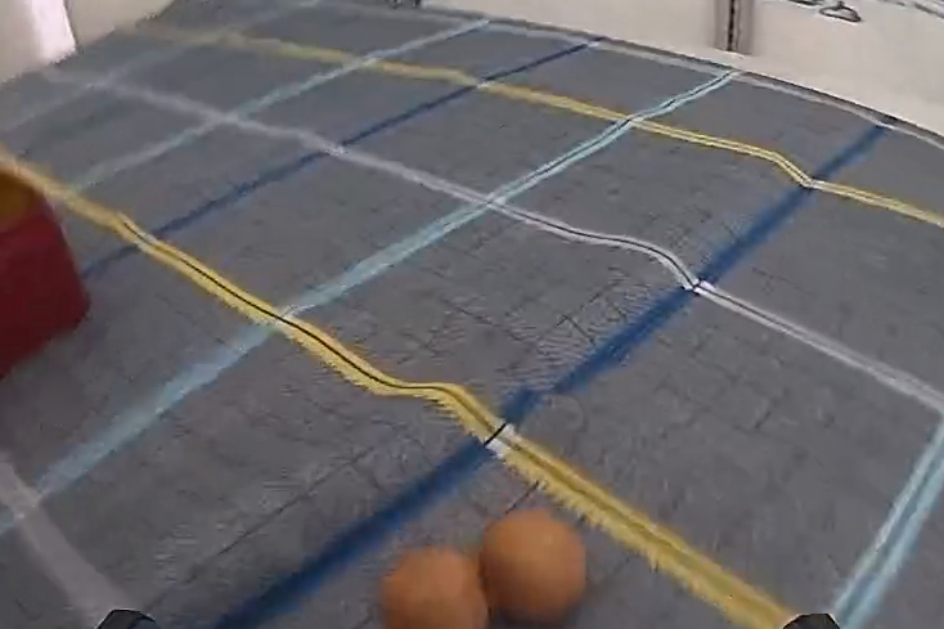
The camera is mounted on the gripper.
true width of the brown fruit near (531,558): 0.9in
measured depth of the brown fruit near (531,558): 6.7in
